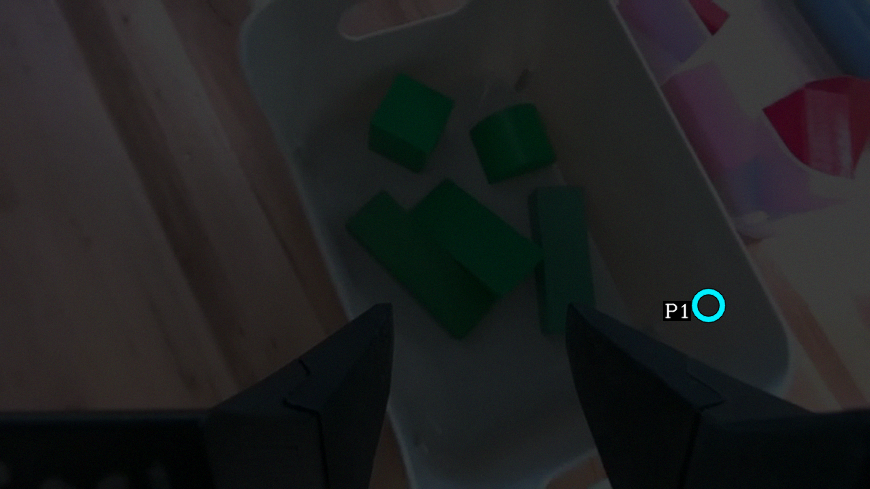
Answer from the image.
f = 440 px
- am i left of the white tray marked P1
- yes
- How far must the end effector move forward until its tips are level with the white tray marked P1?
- roughly 6.5 cm
